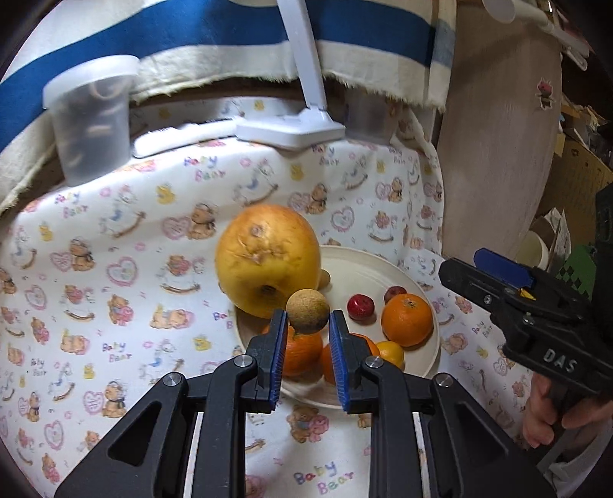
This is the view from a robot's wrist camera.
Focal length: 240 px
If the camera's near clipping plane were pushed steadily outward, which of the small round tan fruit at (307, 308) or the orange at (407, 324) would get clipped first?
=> the small round tan fruit
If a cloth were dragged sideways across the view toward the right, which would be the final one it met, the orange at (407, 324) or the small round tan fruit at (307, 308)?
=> the orange
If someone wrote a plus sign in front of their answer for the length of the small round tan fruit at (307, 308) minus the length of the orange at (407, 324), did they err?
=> yes
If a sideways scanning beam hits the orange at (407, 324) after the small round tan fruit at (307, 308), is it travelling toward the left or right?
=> right
